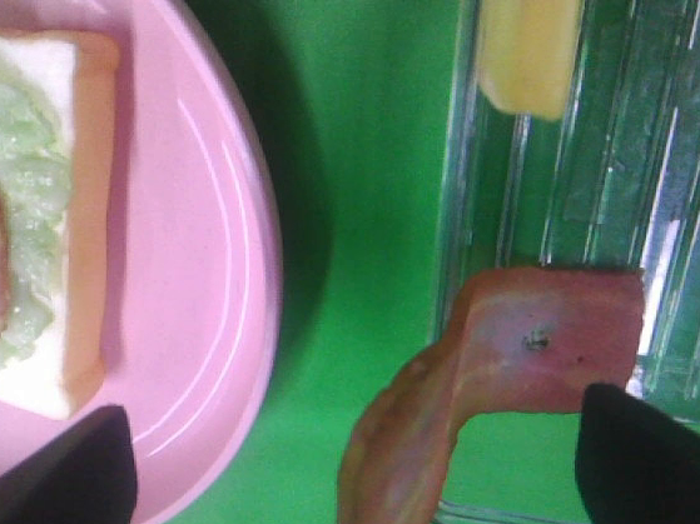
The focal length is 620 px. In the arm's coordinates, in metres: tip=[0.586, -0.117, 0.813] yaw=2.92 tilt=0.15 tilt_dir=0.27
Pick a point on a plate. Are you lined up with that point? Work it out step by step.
Plate: pixel (192, 312)
Where the gripper would land: (344, 440)
Error right in the picture ≈ -0.054 m
Error up in the picture ≈ -0.011 m (as if seen from straight overhead; perspective puts the point's pixel above the landing spot)
Picture right, in the arm's axes = (cos(yaw), sin(yaw)) = (cos(2.92), sin(2.92)) = (-0.976, 0.220)
Picture up, in the arm's axes = (-sin(yaw), cos(yaw)) = (-0.220, -0.976)
Move = error right * picture right + error up * picture up = -0.054 * (-0.976, 0.220) + (-0.011) * (-0.220, -0.976) = (0.055, -0.001) m
New position = tip + move = (0.586, -0.117) + (0.055, -0.001) = (0.641, -0.118) m
Length of the move = sqrt(0.055^2 + (-0.001)^2) = 0.055 m
Lined up (within 0.02 m)? 0.055 >= 0.02, so no
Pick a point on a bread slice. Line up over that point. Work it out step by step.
Bread slice: pixel (70, 65)
Where the gripper would land: (344, 440)
Error right in the picture ≈ -0.071 m
Error up in the picture ≈ 0.062 m
Picture right, in the arm's axes = (cos(yaw), sin(yaw)) = (cos(2.92), sin(2.92)) = (-0.976, 0.220)
Picture up, in the arm's axes = (-sin(yaw), cos(yaw)) = (-0.220, -0.976)
Move = error right * picture right + error up * picture up = -0.071 * (-0.976, 0.220) + 0.062 * (-0.220, -0.976) = (0.056, -0.076) m
New position = tip + move = (0.586, -0.117) + (0.056, -0.076) = (0.642, -0.193) m
Length of the move = sqrt(0.056^2 + (-0.076)^2) = 0.094 m
Already lined up (within 0.02 m)? 0.094 >= 0.02, so no
